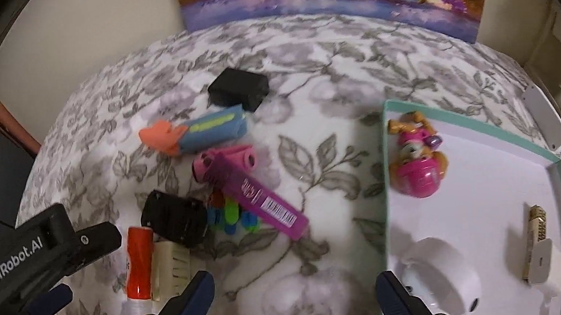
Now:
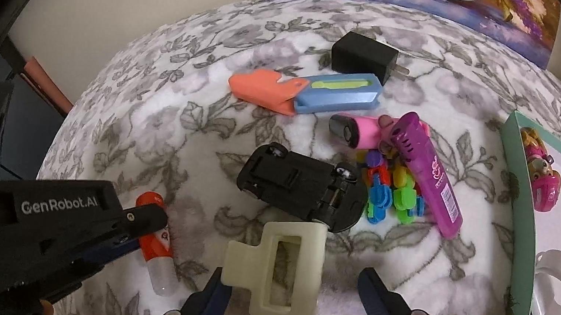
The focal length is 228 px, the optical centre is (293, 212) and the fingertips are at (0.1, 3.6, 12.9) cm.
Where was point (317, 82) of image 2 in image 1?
[193, 126]
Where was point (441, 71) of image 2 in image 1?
[318, 79]
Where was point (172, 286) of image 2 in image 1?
[114, 293]
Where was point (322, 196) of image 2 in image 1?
[180, 223]
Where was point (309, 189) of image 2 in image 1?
[175, 219]
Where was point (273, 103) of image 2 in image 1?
[165, 150]
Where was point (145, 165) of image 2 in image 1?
[93, 208]
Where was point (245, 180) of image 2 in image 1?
[143, 216]
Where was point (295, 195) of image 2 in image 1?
[169, 224]
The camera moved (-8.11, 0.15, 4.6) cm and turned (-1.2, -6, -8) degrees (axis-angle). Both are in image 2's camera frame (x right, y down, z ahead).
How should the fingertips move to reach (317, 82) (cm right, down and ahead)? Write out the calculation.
Match in image 1: (193, 126)
Lens distortion: too large to triangulate
Depth ~ 15.5 cm
Right of the camera ~ 1.9 cm
Down from the camera ~ -10.1 cm
From the fingertips = (right, down, depth) - fingertips = (1.9, -10.1, 15.5) - (0.1, 3.6, 12.9) = (1.8, -13.7, 2.6) cm
Would closing now pinch that exact spot? no
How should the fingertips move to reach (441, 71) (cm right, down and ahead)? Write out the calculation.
Match in image 1: (318, 79)
Lens distortion: too large to triangulate
Depth ~ 15.9 cm
Right of the camera ~ 14.9 cm
Down from the camera ~ -14.3 cm
From the fingertips = (right, down, depth) - fingertips = (14.9, -14.3, 15.9) - (0.1, 3.6, 12.9) = (14.8, -17.9, 3.0) cm
Would closing now pinch that exact spot? no
